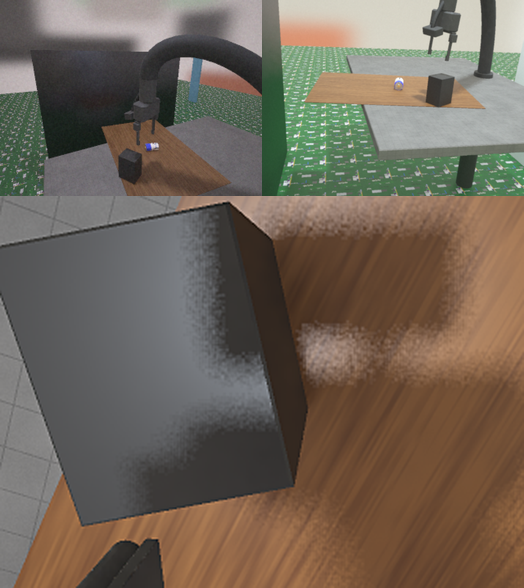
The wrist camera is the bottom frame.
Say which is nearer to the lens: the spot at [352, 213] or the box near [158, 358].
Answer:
Pretty sure it's the box near [158, 358].
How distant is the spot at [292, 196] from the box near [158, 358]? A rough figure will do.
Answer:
Looks like 11 cm.
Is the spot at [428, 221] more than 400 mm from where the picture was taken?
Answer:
No.
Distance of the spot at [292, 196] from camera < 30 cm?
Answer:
Yes.
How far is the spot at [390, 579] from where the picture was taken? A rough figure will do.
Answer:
Somewhere near 24 cm.
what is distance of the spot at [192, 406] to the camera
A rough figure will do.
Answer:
The depth is 13 cm.
